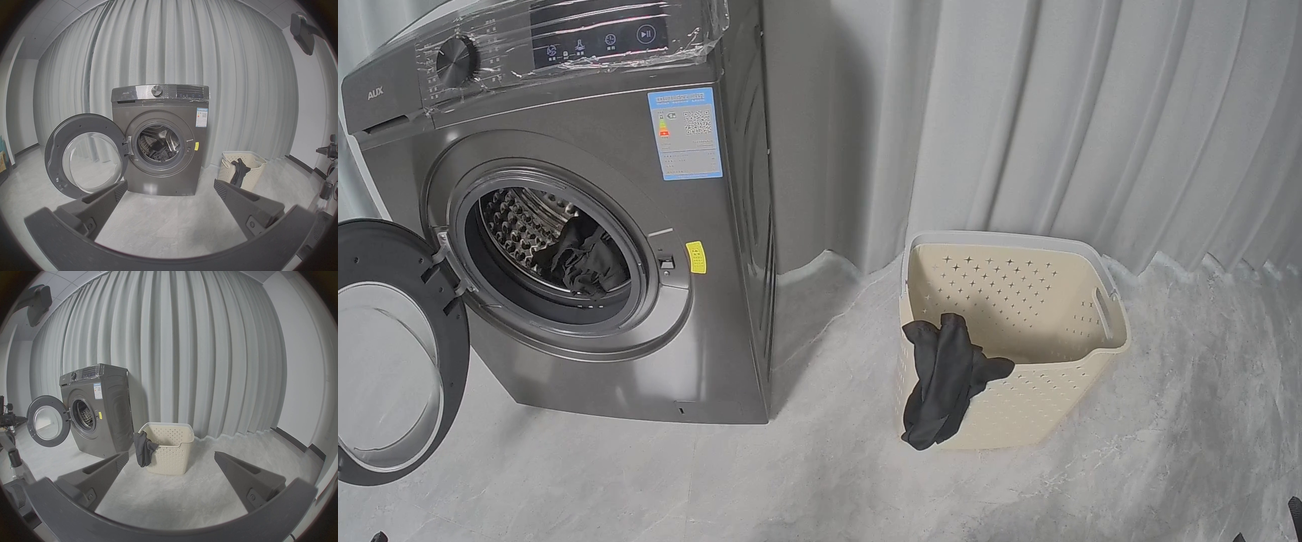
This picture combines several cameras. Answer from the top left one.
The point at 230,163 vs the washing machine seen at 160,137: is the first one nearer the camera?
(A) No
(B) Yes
(B)
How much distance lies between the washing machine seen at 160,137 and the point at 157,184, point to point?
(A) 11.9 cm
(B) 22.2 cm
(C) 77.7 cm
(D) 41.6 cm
(D)
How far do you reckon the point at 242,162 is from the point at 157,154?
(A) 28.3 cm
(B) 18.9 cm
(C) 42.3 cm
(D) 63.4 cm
(D)
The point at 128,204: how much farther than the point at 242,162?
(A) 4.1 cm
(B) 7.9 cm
(B)
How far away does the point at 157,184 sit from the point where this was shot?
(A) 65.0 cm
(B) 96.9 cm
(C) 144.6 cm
(A)
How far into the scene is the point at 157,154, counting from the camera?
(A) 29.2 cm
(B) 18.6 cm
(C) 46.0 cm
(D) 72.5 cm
(D)
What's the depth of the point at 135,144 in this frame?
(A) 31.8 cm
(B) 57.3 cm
(B)
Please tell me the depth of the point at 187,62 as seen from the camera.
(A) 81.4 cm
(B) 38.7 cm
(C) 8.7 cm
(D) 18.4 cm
(A)
